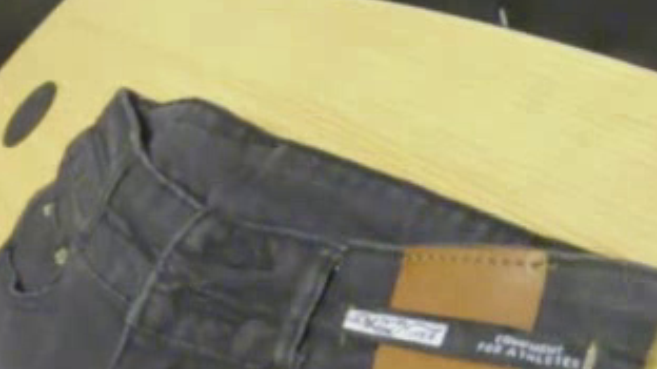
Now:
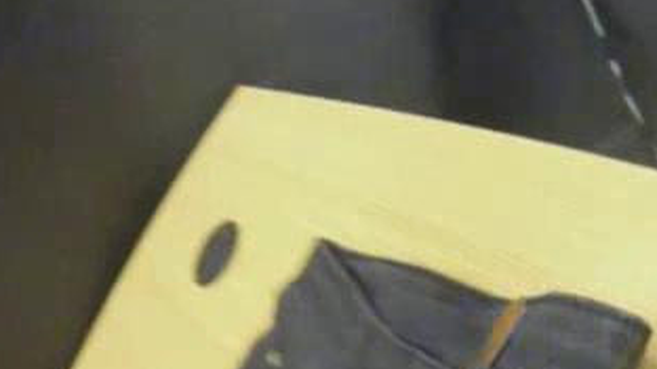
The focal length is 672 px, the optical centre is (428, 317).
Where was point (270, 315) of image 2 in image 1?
[57, 166]
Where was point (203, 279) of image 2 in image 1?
[10, 139]
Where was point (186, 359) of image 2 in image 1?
out of view
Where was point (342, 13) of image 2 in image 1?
out of view
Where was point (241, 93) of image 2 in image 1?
out of view
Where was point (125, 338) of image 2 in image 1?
out of view
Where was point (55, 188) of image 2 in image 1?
out of view
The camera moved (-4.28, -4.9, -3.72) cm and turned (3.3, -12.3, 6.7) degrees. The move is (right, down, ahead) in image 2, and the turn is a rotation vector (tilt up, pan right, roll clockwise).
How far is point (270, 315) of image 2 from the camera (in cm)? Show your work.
Same point in image 1: (57, 166)
Lens distortion: too large to triangulate
Estimated depth ≈ 40.9 cm
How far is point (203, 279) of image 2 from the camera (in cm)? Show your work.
Same point in image 1: (10, 139)
Lens distortion: too large to triangulate
Estimated depth ≈ 47.9 cm
